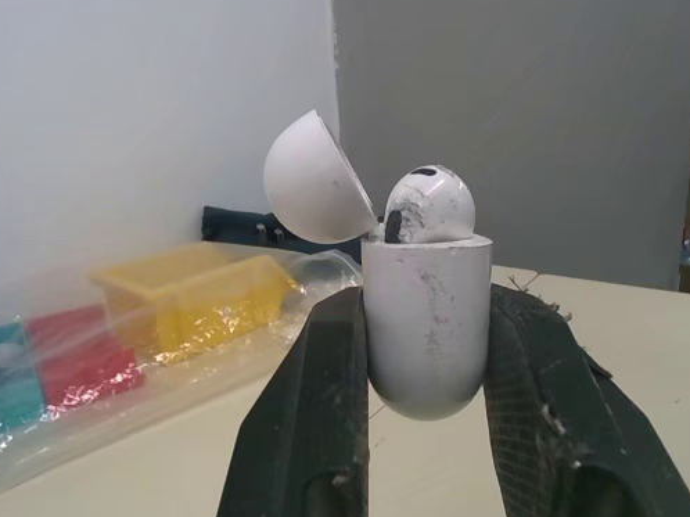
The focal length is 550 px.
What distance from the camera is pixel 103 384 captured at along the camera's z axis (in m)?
0.431

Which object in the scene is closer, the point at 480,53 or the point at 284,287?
the point at 284,287

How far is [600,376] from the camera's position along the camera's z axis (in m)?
0.068

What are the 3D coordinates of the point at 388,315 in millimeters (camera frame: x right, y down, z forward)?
(7, 9, 81)

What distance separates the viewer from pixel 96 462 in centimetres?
37.4

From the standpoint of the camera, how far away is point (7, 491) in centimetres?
34.9

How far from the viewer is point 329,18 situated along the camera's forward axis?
891mm

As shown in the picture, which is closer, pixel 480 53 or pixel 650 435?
pixel 650 435

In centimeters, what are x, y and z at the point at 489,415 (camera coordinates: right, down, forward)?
(2.3, 2.5, 8.4)

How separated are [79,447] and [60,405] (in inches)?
1.53

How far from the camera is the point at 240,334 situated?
1.705 feet

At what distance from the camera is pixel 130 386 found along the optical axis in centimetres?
43.7

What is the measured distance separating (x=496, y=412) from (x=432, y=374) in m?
0.011

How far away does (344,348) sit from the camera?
0.247 ft

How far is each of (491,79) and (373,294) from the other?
2.690 feet

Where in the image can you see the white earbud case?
(423, 319)

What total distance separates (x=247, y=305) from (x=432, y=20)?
571 mm

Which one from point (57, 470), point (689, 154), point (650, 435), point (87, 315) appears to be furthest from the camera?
point (689, 154)
